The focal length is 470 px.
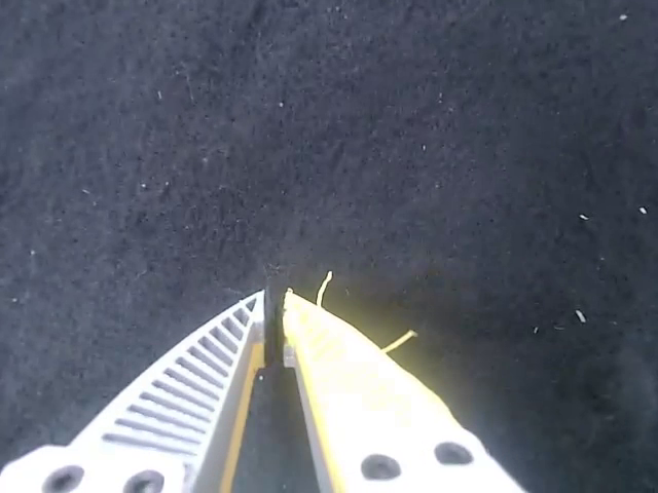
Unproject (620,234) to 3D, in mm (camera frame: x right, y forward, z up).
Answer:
(83, 129, 2)

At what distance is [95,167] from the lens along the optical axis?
0.421 feet

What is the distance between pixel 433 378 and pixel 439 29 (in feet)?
0.32

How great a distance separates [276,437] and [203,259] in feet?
0.17

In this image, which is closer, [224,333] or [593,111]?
[224,333]

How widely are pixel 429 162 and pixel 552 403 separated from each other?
0.239 ft

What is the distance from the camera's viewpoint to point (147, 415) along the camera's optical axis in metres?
0.08

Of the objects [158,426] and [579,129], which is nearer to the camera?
[158,426]

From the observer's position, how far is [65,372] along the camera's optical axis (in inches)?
4.96

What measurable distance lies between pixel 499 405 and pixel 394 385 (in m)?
0.05

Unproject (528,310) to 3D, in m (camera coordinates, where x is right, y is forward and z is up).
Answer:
(0.058, 0.128, -0.019)

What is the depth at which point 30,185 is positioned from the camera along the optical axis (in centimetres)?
12.8

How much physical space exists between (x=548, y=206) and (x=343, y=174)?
2.24 inches

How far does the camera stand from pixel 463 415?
12.6 centimetres

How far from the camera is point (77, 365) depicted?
0.13 m

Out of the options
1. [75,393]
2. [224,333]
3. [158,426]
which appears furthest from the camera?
[75,393]

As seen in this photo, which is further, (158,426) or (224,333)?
(224,333)

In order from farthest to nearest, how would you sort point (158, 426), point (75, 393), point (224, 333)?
1. point (75, 393)
2. point (224, 333)
3. point (158, 426)

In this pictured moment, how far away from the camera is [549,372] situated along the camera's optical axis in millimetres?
127

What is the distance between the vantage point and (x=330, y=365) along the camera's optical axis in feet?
0.32

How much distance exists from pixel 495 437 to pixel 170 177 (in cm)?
11.2

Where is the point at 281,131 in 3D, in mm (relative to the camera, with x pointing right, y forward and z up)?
(-10, 130, 30)

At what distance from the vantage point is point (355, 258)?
0.13 m
